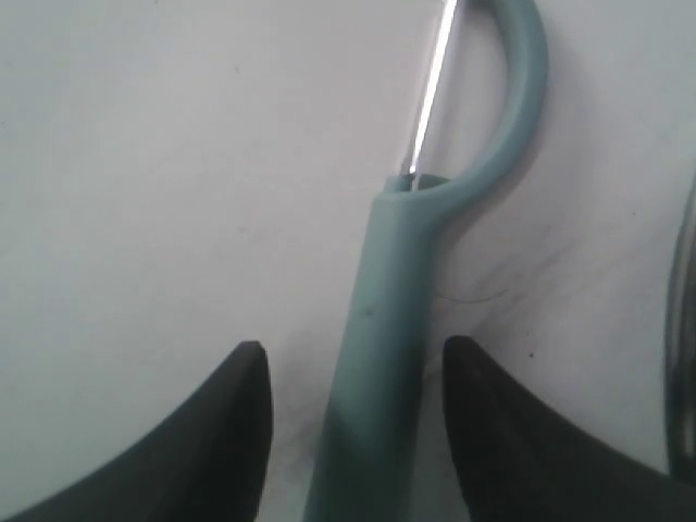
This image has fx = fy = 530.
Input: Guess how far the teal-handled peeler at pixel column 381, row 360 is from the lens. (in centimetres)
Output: 11.6 centimetres.
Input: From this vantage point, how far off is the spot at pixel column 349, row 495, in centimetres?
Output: 11.4 centimetres.
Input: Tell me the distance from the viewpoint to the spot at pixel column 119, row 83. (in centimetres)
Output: 13.6 centimetres.
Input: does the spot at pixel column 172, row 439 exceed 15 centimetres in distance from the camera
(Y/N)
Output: N.
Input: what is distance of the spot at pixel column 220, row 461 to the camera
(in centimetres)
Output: 8.1 centimetres.
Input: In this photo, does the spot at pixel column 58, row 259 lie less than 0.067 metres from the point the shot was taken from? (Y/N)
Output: N.
